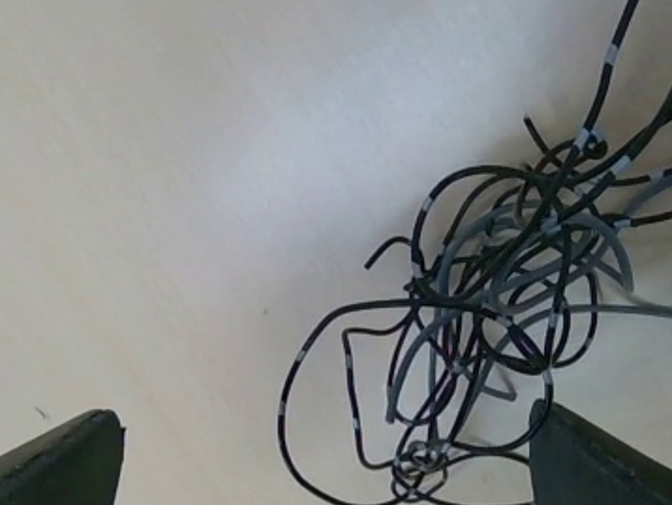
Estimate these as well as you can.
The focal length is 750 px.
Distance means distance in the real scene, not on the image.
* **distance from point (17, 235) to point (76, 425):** 5.9 inches
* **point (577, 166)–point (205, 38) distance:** 3.9 inches
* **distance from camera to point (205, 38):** 7.8 inches
